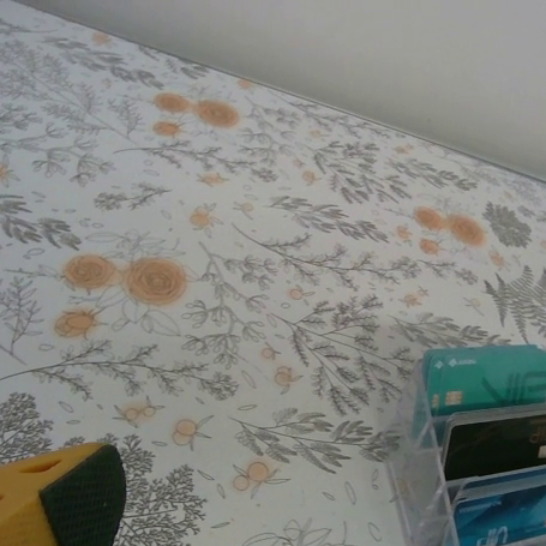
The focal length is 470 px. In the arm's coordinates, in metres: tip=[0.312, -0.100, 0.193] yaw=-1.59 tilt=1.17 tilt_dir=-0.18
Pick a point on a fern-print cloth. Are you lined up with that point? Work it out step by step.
Fern-print cloth: at (215, 264)
Going straight down, the gripper lands: below the picture
Offset right in the picture ≈ -0.036 m
Offset up in the picture ≈ 0.200 m
Picture right, in the arm's axes = (cos(yaw), sin(yaw)) = (cos(-1.59), sin(-1.59)) = (-0.019, -1.000)
Picture up, in the arm's axes = (-sin(yaw), cos(yaw)) = (1.000, -0.019)
Move = offset right × picture right + offset up × picture up = -0.036 × (-0.019, -1.000) + 0.200 × (1.000, -0.019) = (0.201, 0.032) m
Target = tip + move = (0.312, -0.100) + (0.201, 0.032) = (0.513, -0.068) m
Distance to move = √(0.201² + 0.032²) = 0.204 m
Lined up (within 0.02 m)? 0.204 ≥ 0.02, so no
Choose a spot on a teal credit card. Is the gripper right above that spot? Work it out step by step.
Teal credit card: at (486, 377)
Going straight down, the gripper lands: below the picture
Offset right in the picture ≈ 0.133 m
Offset up in the picture ≈ 0.108 m
Picture right, in the arm's axes = (cos(yaw), sin(yaw)) = (cos(-1.59), sin(-1.59)) = (-0.019, -1.000)
Picture up, in the arm's axes = (-sin(yaw), cos(yaw)) = (1.000, -0.019)
Move = offset right × picture right + offset up × picture up = 0.133 × (-0.019, -1.000) + 0.108 × (1.000, -0.019) = (0.105, -0.135) m
Target = tip + move = (0.312, -0.100) + (0.105, -0.135) = (0.417, -0.235) m
Distance to move = √(0.105² + (-0.135)²) = 0.171 m
Lined up (within 0.02 m)? 0.171 ≥ 0.02, so no
